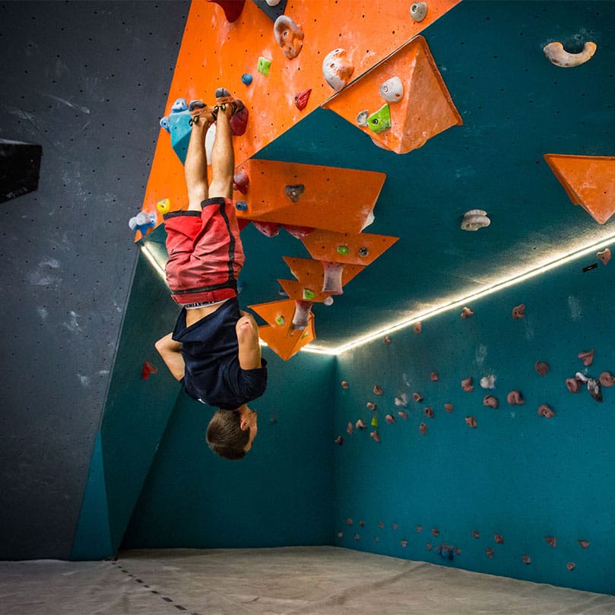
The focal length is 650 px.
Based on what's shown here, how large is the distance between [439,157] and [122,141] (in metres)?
1.96

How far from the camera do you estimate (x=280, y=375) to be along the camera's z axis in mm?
7121

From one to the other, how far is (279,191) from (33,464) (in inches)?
116

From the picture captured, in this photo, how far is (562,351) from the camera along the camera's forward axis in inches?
170

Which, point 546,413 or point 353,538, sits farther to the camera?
point 353,538

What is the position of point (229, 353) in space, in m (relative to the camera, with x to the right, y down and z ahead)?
(-0.33, 0.20, 2.78)

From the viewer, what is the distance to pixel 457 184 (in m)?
3.30

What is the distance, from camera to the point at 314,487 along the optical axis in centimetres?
709

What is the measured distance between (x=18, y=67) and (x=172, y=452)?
3.91m

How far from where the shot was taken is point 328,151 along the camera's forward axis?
295 cm

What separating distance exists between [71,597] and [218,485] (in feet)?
10.0

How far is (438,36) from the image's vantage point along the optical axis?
2.10 meters

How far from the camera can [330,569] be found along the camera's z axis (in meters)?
5.14

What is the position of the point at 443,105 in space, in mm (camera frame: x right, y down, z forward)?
(505, -750, 2418)

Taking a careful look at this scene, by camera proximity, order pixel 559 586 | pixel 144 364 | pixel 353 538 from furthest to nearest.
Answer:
pixel 353 538 > pixel 144 364 > pixel 559 586

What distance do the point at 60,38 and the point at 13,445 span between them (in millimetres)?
2754

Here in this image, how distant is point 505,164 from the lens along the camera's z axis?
3.09 m

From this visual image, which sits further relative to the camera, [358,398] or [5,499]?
[358,398]

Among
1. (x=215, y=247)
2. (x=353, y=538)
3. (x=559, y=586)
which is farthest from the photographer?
(x=353, y=538)

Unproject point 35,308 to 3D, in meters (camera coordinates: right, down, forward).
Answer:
(-1.79, 0.01, 4.30)

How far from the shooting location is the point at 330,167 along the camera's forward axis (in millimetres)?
3121

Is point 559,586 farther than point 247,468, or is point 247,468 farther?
point 247,468

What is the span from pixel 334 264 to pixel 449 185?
3.29ft
